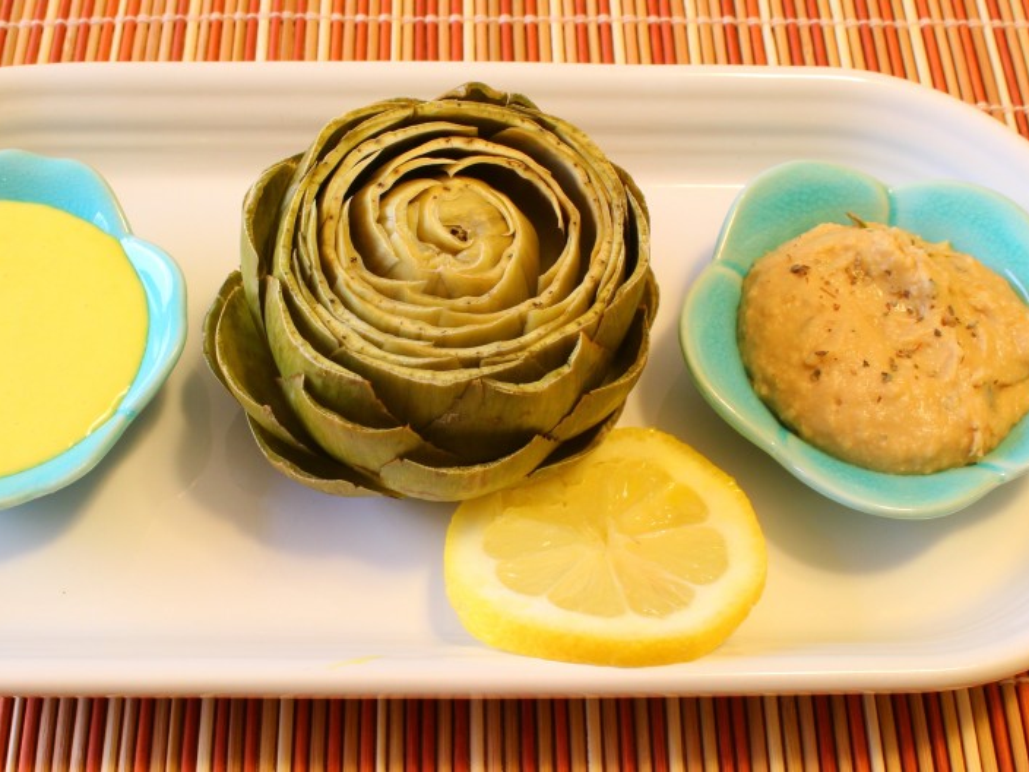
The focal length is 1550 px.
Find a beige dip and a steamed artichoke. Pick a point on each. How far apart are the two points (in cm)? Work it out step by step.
Beige dip: pixel (887, 348), depth ≈ 31.0 cm
Steamed artichoke: pixel (437, 300), depth ≈ 28.7 cm
Gap in the image plane ≈ 9.1 cm
Depth gap = 31.0 - 28.7 = 2.3 cm
Straight-line distance = √(gap in the image plane² + depth gap²) = √(9.1² + 2.3²) = 9.4 cm
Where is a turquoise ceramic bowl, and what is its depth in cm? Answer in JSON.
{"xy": [925, 218], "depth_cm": 33.8}
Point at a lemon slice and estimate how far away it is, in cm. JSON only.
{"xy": [610, 557], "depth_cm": 29.0}
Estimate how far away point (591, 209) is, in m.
0.298
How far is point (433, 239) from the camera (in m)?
0.294
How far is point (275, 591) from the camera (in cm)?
30.7
